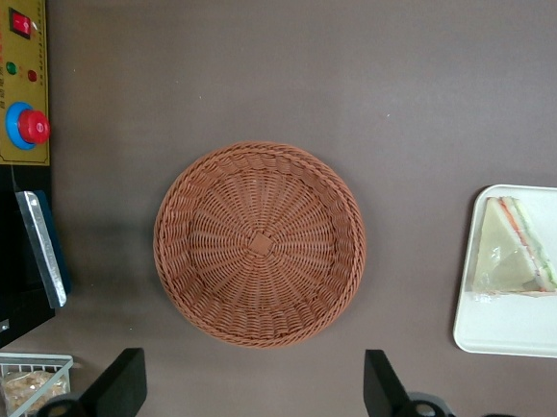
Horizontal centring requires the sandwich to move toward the left.
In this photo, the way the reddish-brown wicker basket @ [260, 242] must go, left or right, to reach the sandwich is right.
